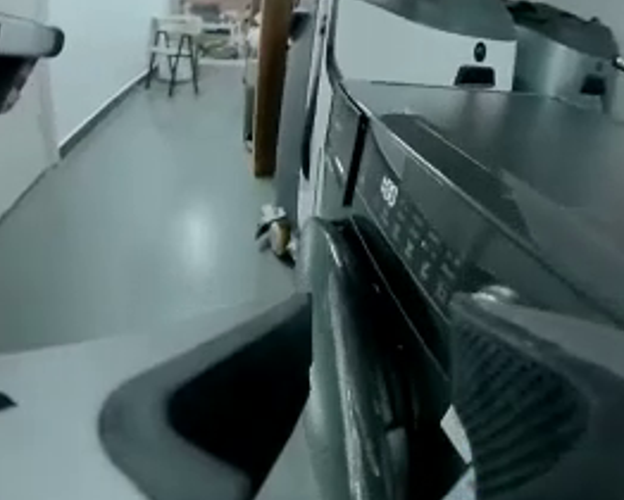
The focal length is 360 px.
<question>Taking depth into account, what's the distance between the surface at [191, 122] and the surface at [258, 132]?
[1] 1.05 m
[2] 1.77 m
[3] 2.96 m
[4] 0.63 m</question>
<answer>1</answer>
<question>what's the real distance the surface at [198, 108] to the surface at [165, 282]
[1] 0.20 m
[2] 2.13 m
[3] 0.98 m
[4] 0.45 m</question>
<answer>2</answer>
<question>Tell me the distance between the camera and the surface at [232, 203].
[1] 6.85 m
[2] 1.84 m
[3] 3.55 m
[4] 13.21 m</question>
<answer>2</answer>
